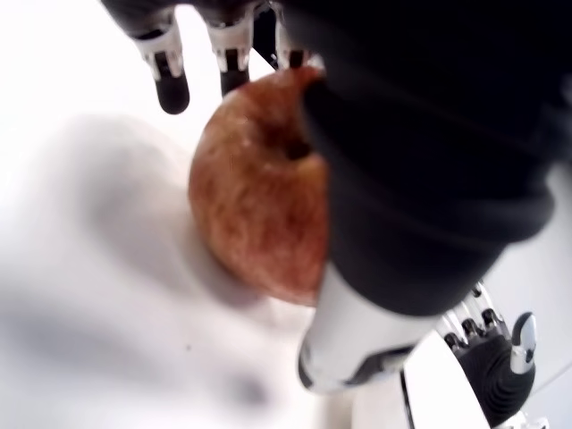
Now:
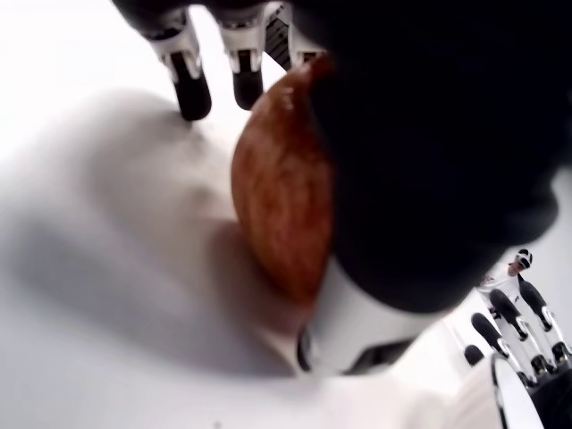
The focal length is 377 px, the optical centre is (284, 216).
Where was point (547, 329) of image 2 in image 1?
[476, 295]
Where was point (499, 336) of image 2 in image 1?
hidden
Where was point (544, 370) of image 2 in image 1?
[474, 333]
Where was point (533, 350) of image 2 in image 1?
[463, 313]
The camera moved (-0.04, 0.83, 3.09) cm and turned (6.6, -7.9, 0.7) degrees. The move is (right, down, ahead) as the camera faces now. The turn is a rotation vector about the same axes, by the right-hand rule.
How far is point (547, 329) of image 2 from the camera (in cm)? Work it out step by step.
Same point in image 1: (476, 295)
Lens distortion: too large to triangulate
Estimated depth: about 20.5 cm
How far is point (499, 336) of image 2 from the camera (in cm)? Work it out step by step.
Same point in image 1: hidden, so can't triangulate
Estimated depth: about 23.6 cm
